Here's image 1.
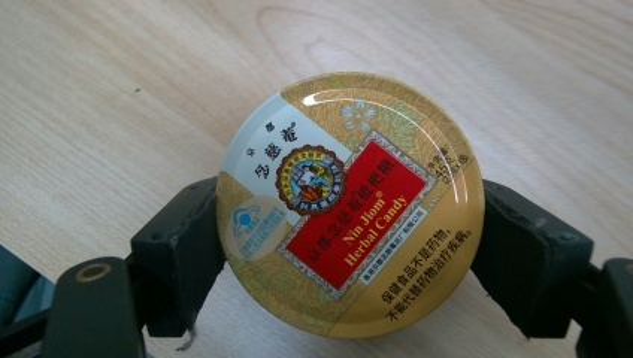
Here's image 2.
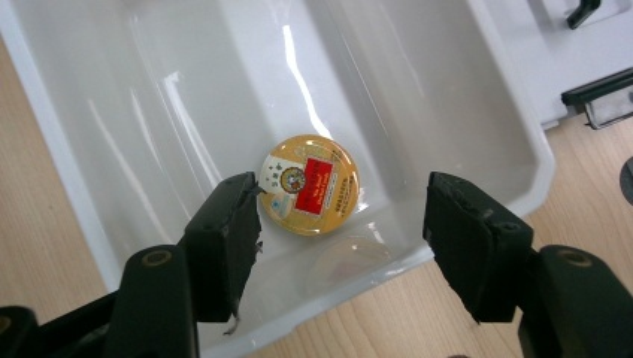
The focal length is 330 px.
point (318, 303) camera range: 5 inches.
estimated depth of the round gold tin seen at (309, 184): 9 inches.
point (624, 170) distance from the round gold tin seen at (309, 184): 11 inches.
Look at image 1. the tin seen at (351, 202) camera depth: 3 inches.
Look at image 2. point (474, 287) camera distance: 3 inches.
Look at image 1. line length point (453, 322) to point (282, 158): 3 inches.
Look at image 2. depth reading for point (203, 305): 3 inches.
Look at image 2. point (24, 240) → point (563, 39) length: 18 inches.
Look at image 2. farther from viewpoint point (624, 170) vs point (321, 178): Point (624, 170).
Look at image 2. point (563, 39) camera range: 11 inches.
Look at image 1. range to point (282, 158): 3 inches.
